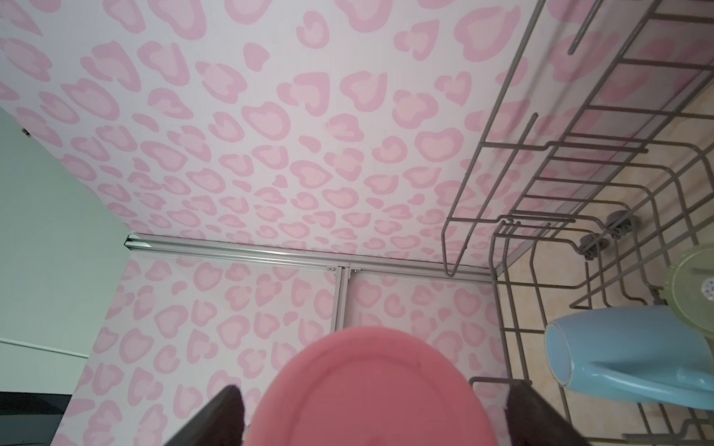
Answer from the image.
How far does the surface at (280, 62) sit from the surface at (294, 13)? Roughly is fine. Write numbers in words.
Six centimetres
In this photo, does the surface at (140, 306) lie less than 200 centimetres from the point the shot was taken from? Answer yes or no.
Yes
Length of the straight line joining the surface at (301, 185) and the surface at (70, 77)? Roughly is fine. Write numbers in words.
Thirty-five centimetres
Check if the surface at (301, 185) is closer to camera than the surface at (294, 13). Answer yes or no.
No
At what distance from the camera does the surface at (489, 183) appear? Roughly is fine. Write numbers in words.
Fifty-two centimetres
